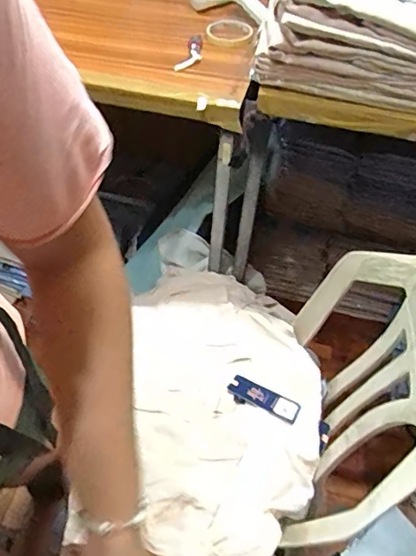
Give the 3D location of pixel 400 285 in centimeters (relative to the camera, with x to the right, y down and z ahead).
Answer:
(27.2, 1.0, 72.0)

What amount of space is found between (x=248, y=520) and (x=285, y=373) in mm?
259

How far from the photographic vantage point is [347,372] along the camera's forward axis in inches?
31.90

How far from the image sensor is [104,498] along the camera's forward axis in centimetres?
34.9

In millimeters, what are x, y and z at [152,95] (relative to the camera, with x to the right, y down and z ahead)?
(-92, -301, 795)

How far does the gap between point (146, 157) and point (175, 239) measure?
39.2 centimetres

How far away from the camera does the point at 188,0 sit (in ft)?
3.238

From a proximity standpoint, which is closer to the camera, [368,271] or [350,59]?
[350,59]

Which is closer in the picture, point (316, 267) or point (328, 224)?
point (328, 224)

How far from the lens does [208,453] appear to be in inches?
31.37

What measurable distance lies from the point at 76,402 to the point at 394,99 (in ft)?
2.032

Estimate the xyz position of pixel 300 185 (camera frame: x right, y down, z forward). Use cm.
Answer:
(24.1, -24.4, 130.0)

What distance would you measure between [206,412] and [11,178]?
662mm

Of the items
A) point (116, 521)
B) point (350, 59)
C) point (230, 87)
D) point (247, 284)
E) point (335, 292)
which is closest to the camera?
point (116, 521)

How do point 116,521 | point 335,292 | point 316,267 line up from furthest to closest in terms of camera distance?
1. point 316,267
2. point 335,292
3. point 116,521

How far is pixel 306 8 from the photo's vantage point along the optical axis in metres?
0.645

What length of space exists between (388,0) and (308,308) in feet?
1.644

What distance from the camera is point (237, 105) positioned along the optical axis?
2.428 feet

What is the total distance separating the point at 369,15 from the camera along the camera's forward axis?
25.57 inches

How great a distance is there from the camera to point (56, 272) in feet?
1.142

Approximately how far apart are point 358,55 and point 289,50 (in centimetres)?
9.3

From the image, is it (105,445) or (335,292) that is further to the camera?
(335,292)

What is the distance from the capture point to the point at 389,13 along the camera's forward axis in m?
0.652
